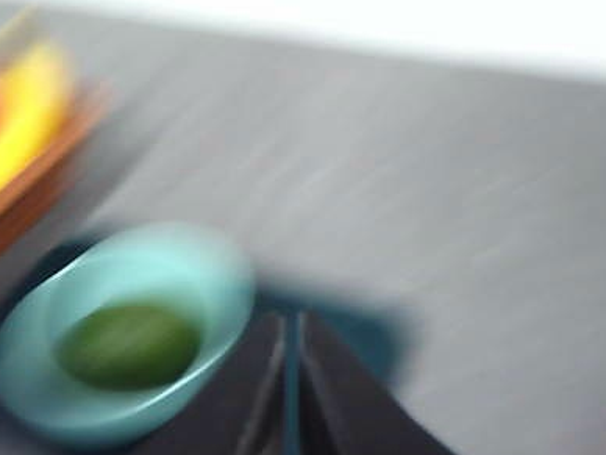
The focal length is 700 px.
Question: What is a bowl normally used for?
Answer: A bowl is normally used for holding food.

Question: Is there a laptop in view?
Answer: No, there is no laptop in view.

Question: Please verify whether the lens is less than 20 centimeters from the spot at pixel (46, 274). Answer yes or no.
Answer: no

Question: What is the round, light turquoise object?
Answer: It is a bowl.

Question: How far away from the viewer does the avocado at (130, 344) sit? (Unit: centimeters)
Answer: I'd say 39.4 centimeters.

